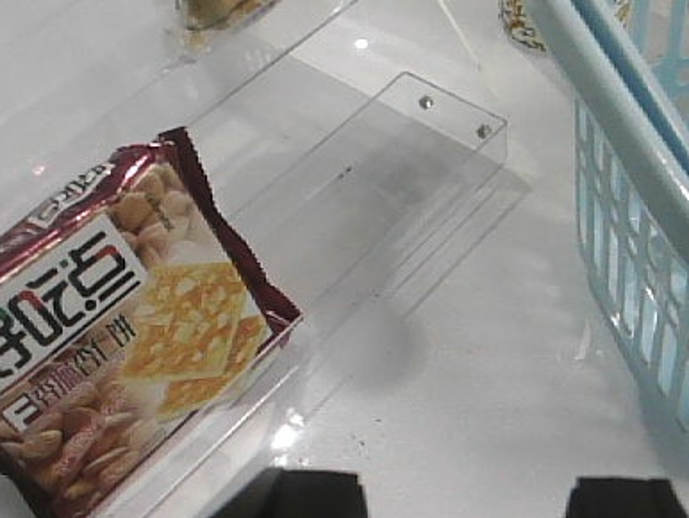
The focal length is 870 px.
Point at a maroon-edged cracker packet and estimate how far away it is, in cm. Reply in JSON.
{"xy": [122, 309], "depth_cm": 36.3}
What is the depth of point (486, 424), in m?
0.429
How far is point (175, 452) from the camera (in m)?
0.413
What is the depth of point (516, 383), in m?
0.443
